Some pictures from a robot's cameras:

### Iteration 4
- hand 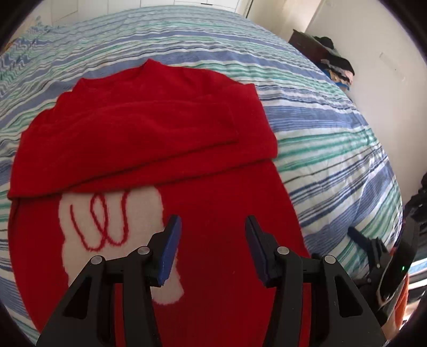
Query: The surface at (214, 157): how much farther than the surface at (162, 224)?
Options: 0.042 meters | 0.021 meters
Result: 0.042 meters

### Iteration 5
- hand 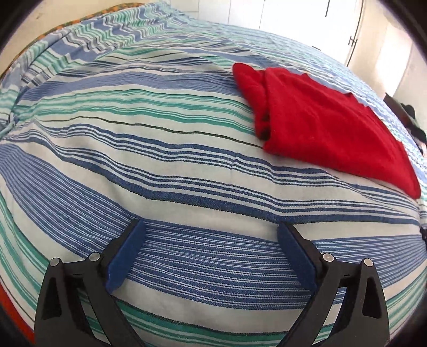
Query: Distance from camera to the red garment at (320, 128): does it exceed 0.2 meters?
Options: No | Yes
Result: No
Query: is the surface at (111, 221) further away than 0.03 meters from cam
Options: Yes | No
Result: Yes
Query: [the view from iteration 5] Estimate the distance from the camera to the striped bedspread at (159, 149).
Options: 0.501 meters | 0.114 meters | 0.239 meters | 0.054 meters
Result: 0.114 meters
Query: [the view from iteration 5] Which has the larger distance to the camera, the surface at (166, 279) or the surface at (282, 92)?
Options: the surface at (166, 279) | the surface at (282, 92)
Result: the surface at (282, 92)
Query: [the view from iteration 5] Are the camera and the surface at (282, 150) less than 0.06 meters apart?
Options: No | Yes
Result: No
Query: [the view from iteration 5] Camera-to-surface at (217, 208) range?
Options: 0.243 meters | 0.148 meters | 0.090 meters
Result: 0.090 meters
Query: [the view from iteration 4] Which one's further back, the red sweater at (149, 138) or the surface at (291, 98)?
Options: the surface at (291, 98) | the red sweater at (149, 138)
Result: the surface at (291, 98)
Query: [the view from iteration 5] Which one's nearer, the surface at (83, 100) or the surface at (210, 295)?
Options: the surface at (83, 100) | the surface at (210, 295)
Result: the surface at (210, 295)
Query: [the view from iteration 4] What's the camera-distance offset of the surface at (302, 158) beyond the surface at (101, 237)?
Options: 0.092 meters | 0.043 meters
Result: 0.092 meters
